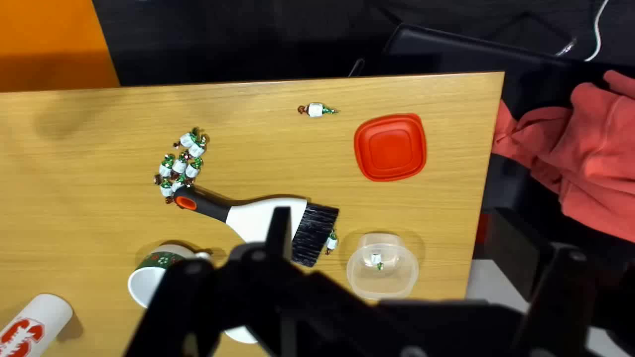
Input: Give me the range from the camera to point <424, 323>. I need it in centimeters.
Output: 8.8 cm
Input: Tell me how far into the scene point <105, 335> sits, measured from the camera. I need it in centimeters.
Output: 90.2 cm
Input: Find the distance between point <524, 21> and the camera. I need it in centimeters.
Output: 122.4 cm
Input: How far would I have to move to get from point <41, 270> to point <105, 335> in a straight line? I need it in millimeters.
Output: 227 mm
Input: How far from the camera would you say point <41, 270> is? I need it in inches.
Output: 31.6 in
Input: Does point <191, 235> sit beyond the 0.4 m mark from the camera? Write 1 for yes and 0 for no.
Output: 1
